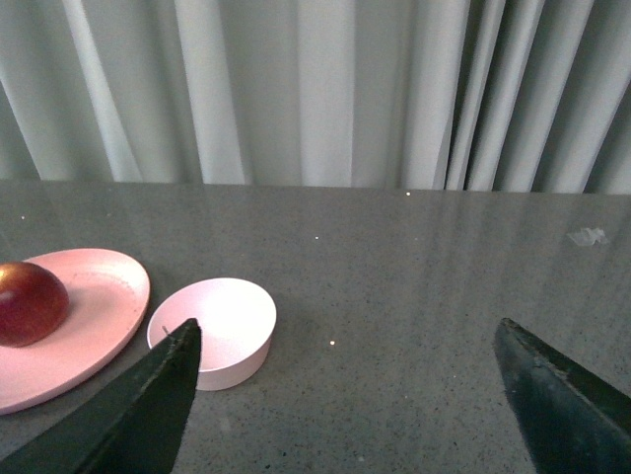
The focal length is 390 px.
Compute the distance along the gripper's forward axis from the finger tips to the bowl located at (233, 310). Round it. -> 26cm.
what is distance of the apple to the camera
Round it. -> Estimated at 39cm.
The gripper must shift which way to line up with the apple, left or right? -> Left, as far as I can tell.
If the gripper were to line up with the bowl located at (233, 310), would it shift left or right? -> I'd say left.
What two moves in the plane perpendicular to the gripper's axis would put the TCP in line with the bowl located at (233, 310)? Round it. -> It's 10cm to the left and 21cm down in the gripper's frame.
